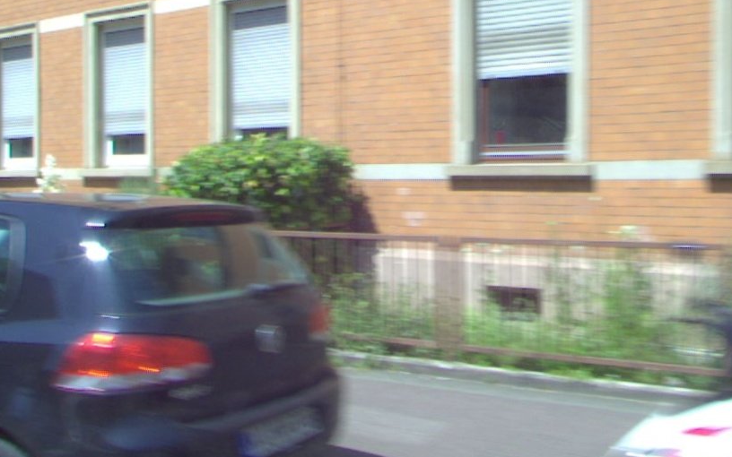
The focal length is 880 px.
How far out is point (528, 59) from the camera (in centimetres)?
802

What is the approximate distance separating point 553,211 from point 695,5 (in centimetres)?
208

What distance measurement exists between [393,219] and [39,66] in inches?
244

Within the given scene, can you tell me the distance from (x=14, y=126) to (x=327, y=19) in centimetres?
603

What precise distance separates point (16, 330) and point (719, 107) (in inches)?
220

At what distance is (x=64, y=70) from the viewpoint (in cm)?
1192

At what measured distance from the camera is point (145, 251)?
137 inches

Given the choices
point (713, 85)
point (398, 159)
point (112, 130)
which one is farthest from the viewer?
point (112, 130)

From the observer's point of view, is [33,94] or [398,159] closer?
[398,159]

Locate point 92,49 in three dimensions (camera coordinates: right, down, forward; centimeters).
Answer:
(-357, -226, 1155)

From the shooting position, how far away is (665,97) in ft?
23.4

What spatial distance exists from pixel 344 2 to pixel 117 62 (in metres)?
3.91

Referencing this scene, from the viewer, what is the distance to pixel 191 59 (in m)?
10.4

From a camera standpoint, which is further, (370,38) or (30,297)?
(370,38)

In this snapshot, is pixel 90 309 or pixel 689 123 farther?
pixel 689 123

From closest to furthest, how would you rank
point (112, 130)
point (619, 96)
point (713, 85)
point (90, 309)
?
1. point (90, 309)
2. point (713, 85)
3. point (619, 96)
4. point (112, 130)

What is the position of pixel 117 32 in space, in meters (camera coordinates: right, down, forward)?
(-3.24, -2.47, 11.51)

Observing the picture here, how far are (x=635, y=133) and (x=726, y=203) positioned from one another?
0.92 m

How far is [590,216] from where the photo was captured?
758 cm

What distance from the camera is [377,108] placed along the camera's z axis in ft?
29.2

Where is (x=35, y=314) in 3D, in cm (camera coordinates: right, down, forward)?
(-121, 30, 326)

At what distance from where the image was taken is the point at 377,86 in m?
8.87

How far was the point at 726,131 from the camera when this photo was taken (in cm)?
684
